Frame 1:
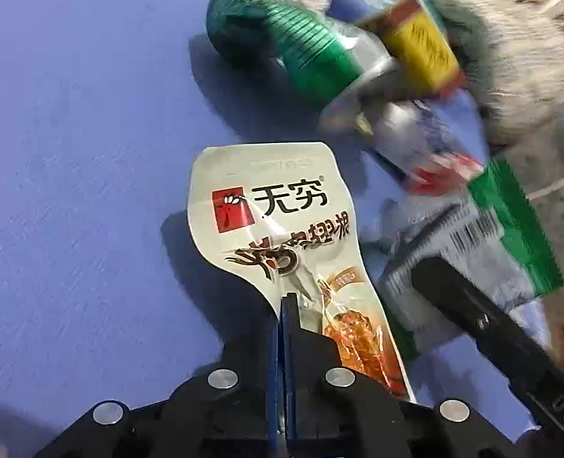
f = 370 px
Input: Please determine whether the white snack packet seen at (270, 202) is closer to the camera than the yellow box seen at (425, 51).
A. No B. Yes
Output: B
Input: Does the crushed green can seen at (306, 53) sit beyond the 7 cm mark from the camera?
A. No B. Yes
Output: B
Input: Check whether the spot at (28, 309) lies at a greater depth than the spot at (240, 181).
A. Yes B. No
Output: B
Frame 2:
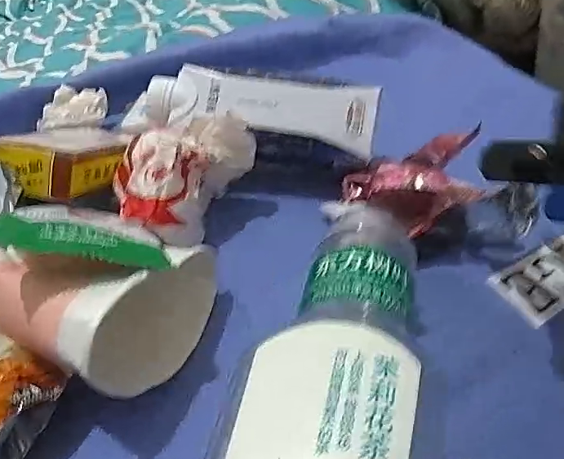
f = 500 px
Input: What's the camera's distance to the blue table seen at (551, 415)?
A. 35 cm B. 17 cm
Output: B
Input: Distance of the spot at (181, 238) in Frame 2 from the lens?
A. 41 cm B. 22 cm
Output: B
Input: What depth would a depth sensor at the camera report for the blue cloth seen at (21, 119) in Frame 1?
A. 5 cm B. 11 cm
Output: B
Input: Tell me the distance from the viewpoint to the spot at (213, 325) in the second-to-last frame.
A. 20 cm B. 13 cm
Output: B
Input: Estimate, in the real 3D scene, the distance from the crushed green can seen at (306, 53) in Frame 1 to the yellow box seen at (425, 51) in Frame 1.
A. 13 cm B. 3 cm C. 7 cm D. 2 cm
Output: C
